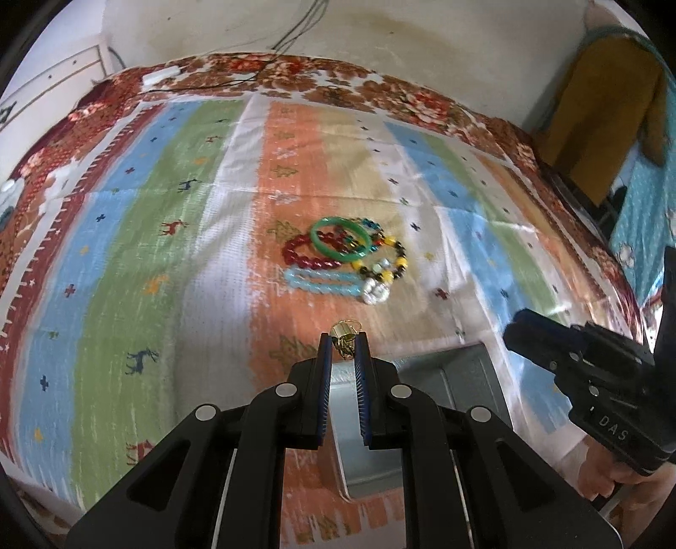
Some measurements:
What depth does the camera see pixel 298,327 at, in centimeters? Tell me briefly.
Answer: That's 24 cm.
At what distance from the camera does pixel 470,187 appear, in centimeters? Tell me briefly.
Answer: That's 54 cm.
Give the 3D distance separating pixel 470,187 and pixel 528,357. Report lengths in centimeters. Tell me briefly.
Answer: I'd say 54 cm.
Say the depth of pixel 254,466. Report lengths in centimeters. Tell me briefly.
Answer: Estimated at 5 cm.
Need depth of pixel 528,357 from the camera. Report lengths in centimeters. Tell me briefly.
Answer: About 12 cm.
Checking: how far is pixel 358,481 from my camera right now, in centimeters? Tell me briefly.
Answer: Roughly 16 cm.
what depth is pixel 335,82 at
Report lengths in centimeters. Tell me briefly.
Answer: Pixel 335,82 sits about 71 cm away.
